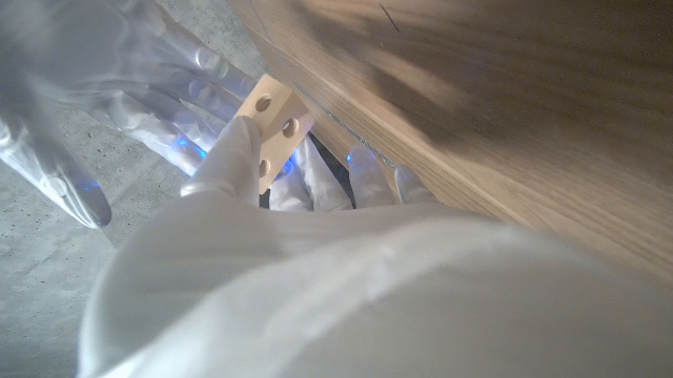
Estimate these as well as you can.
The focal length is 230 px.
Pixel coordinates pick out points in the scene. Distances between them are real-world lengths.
| direct distance the point at column 257, row 101–the point at column 417, row 137 | 15.4 cm. |
| the point at column 445, row 132 depth from viewpoint | 18.4 cm. |
| lens-to-point at column 417, row 137 distance | 22.5 cm. |
| farther item, the point at column 528, row 90 vs the point at column 138, row 173 | The point at column 138, row 173. |
